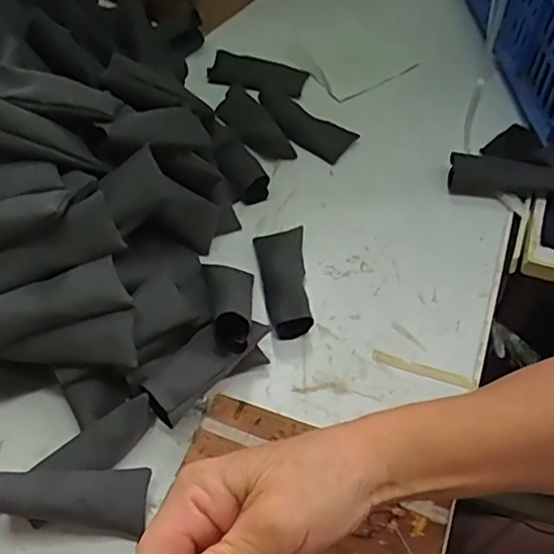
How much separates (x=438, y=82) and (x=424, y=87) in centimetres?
1.4

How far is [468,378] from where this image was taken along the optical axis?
1.491 feet

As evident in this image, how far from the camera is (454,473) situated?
27.6cm

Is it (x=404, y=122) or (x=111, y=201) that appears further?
(x=404, y=122)

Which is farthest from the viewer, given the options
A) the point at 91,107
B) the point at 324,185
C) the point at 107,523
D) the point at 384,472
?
the point at 324,185

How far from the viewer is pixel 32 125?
43.4 centimetres

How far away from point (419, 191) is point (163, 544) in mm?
440

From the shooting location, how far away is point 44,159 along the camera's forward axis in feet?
1.448

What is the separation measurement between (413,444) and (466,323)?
23.6 cm

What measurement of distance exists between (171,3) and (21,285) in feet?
1.422

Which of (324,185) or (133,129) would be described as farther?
(324,185)

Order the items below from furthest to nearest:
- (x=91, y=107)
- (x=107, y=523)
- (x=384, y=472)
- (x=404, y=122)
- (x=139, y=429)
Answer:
(x=404, y=122), (x=91, y=107), (x=139, y=429), (x=107, y=523), (x=384, y=472)

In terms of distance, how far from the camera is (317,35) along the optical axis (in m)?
0.730

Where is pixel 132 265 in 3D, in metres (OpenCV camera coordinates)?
(-0.111, -0.008, 0.458)

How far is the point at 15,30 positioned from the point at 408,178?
37.3 centimetres

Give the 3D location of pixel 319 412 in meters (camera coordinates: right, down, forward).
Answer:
(0.031, 0.101, 0.435)

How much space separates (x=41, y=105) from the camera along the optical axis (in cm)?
44.1

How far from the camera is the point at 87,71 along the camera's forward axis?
0.540 meters

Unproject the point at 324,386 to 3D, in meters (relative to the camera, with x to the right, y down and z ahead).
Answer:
(0.036, 0.084, 0.446)

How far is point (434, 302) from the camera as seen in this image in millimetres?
497

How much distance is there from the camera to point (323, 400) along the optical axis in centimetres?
44.0
